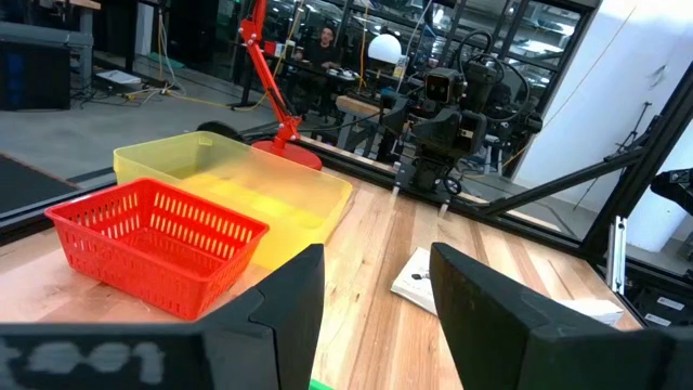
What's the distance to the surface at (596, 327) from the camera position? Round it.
6 cm

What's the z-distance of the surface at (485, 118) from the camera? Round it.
53 cm

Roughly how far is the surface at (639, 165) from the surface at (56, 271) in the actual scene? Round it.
87 cm

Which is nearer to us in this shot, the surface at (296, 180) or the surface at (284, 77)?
The surface at (296, 180)

